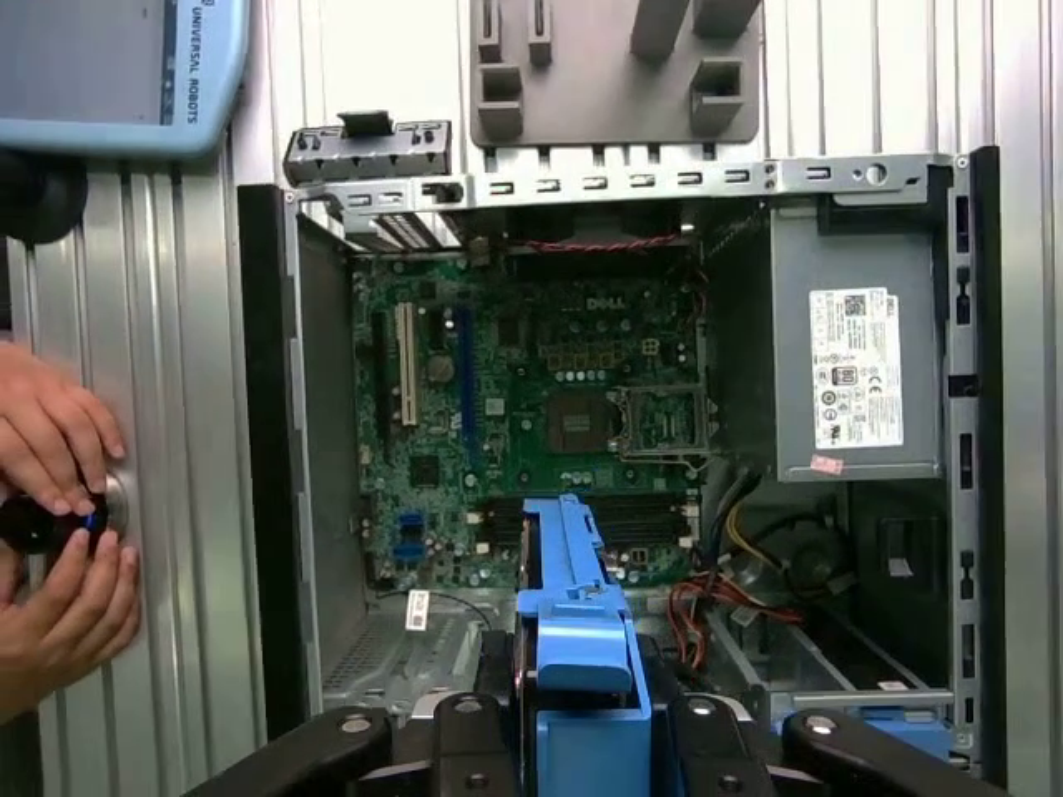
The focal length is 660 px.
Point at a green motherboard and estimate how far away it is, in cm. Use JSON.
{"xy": [515, 382], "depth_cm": 47.1}
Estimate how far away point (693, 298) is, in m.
0.46
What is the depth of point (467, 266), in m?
0.47
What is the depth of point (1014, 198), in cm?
46.6
